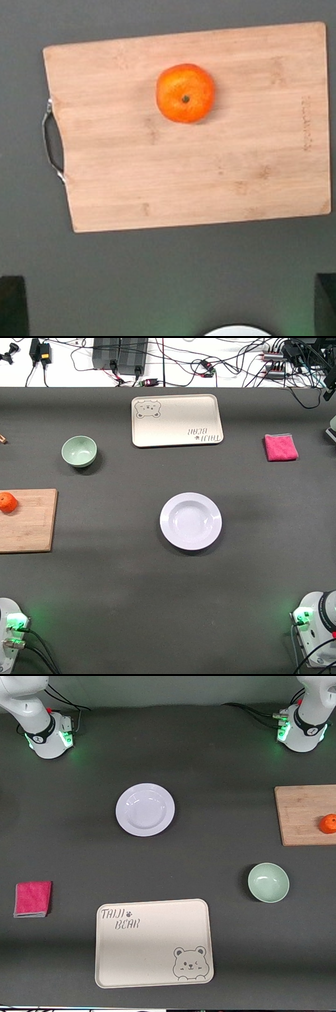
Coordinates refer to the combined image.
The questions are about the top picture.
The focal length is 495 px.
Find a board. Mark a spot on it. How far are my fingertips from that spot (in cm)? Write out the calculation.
Where the fingertips would meet: at (172, 306), depth ~ 16.4 cm
Board: at (186, 167), depth ~ 61.1 cm
Forward = object depth - fingertip depth = 61.1 - 16.4 = 44.7 cm
Right of the fingertips ~ -1.1 cm
Down from the fingertips ~ -0.4 cm
Total distance = sqrt(forward**2 + right**2 + down**2) = sqrt(44.7**2 + (-1.1)**2 + (-0.4)**2) = 44.7 cm
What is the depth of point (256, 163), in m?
0.609
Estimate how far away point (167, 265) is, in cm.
65.7
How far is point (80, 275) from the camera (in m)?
0.663
